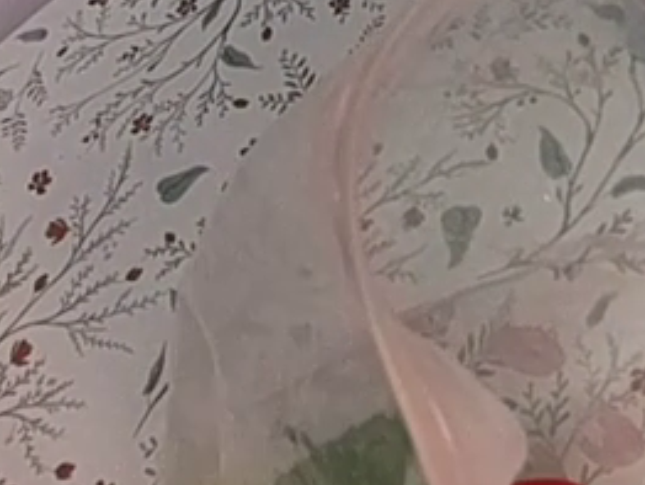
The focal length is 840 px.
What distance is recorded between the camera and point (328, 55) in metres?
0.473

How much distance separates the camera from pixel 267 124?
1.525 ft

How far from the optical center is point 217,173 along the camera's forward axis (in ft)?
1.507

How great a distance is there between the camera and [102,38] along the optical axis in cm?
53.6

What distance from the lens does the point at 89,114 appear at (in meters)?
0.508

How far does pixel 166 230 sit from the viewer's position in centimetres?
45.4

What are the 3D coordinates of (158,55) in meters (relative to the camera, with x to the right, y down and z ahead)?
(-0.105, -0.114, 0.514)

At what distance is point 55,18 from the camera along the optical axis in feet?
1.841

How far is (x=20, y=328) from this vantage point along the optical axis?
45.6cm

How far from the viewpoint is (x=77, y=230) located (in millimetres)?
472

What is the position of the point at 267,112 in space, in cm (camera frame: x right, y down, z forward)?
(-3.1, -7.2, 46.8)
